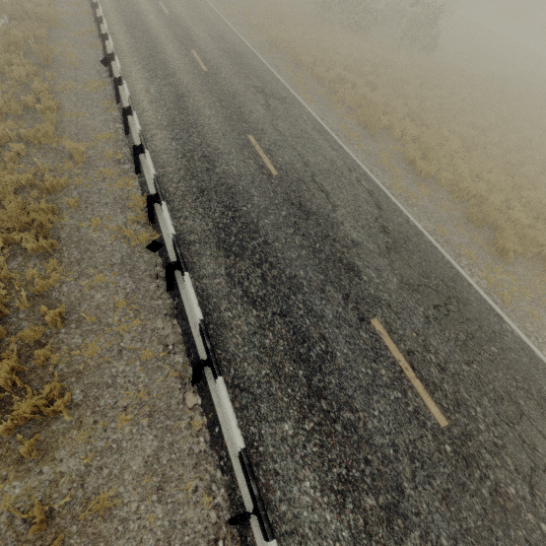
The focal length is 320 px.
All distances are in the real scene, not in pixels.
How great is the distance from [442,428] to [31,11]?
69.0 feet

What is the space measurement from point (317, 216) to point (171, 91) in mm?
7749

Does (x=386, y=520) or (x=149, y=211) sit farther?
(x=149, y=211)

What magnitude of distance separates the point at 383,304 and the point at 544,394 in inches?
142

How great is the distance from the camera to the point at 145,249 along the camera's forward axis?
7019 millimetres

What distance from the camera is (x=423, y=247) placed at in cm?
904

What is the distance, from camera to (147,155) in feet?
24.8

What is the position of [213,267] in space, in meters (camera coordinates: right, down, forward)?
(-1.33, -0.13, 6.90)

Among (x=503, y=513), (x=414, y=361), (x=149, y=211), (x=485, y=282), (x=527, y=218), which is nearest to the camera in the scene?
(x=503, y=513)

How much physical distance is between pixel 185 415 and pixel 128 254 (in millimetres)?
3659

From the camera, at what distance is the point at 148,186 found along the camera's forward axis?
8.11 meters

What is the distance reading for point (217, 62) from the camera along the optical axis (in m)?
14.0

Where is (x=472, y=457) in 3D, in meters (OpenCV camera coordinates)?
(3.36, 3.12, 5.62)

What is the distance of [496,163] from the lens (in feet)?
45.4

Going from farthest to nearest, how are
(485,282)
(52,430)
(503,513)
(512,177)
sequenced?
1. (512,177)
2. (485,282)
3. (503,513)
4. (52,430)

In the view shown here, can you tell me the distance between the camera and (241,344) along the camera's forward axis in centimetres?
596

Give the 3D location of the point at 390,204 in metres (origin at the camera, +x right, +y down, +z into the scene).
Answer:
(3.69, -2.18, 10.07)

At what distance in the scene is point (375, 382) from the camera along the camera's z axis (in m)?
6.05

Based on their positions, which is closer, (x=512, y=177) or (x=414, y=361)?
(x=414, y=361)

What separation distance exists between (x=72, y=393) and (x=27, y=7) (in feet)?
56.5

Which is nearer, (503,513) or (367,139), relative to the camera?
(503,513)

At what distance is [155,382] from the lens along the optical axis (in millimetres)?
5373

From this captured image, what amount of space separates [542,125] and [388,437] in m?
21.4
